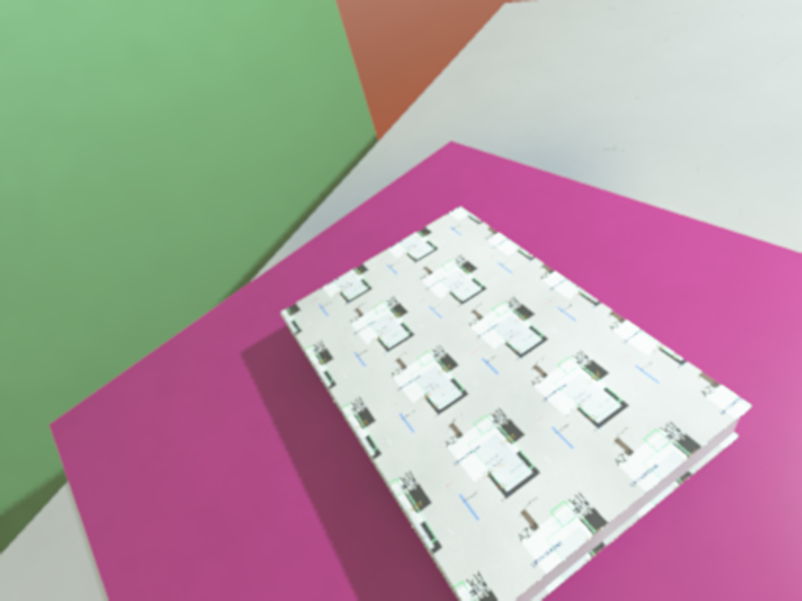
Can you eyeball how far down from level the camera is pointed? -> 44°.
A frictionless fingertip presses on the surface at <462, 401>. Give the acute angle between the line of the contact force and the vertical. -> 0°.
